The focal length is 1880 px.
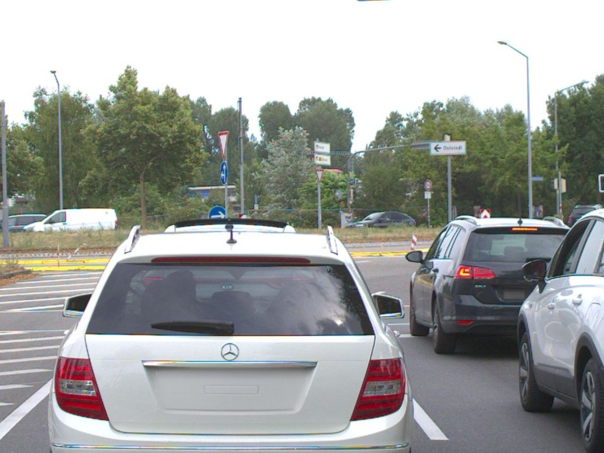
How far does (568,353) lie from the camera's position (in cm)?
1312

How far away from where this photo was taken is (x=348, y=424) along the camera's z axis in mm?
8352

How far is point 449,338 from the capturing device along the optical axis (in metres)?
20.3

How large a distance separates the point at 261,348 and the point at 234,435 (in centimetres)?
40

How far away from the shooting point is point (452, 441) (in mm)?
12721

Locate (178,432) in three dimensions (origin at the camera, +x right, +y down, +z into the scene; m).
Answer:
(-0.55, 0.90, 8.29)

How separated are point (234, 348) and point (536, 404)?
6822 mm

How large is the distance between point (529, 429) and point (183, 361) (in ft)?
18.7

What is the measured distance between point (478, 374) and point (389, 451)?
957 centimetres

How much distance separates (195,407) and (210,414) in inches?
2.9

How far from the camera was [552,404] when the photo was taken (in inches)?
561

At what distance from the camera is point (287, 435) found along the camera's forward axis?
827 cm

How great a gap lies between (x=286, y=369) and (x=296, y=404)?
0.17m

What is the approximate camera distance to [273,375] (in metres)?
8.28

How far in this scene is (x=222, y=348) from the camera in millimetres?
8316

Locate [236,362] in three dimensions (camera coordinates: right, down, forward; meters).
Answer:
(-0.29, 0.59, 8.29)

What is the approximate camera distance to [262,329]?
834 cm

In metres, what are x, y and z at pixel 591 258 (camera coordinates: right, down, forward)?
(2.12, 0.24, 13.81)
